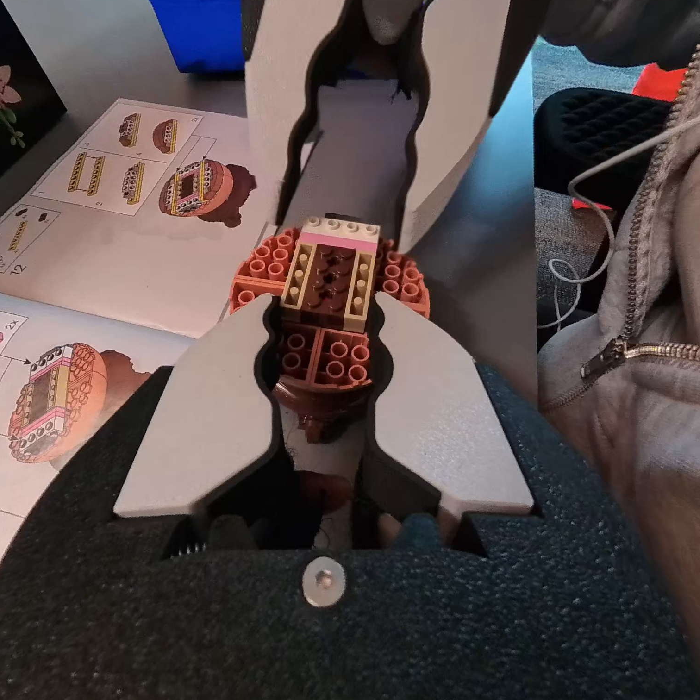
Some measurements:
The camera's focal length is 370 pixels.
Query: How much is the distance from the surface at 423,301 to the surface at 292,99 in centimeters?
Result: 8.8 centimeters.
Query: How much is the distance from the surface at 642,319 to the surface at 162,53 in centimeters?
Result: 43.1 centimeters.
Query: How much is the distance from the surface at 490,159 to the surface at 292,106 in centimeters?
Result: 20.3 centimeters.
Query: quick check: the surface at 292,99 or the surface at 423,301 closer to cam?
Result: The surface at 292,99.
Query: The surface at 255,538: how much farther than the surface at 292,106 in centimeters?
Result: 2.9 centimeters.
